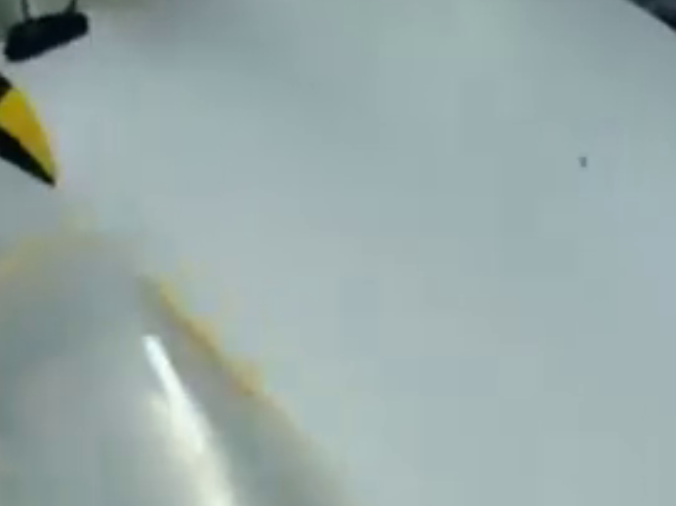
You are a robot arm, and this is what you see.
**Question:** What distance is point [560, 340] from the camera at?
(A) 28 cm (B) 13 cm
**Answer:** A

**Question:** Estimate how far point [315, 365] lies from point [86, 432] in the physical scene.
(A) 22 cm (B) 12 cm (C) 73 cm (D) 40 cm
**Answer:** B

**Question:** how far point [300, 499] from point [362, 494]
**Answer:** 3 cm.

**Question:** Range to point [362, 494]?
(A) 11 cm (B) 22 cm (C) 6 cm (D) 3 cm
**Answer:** B

